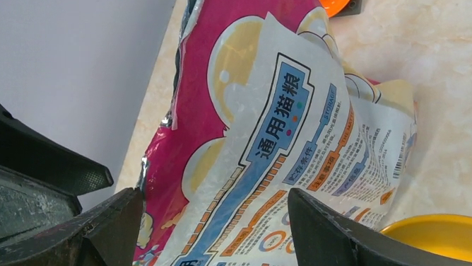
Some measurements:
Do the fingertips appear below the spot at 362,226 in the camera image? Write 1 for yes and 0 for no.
0.

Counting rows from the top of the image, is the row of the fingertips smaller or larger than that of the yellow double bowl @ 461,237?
The row number is smaller for the fingertips.

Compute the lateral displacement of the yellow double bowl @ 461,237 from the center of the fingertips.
Seen from the wrist camera, the yellow double bowl @ 461,237 is offset from the fingertips by 24.6 centimeters to the right.

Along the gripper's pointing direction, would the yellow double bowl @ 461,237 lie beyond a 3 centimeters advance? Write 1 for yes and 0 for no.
1

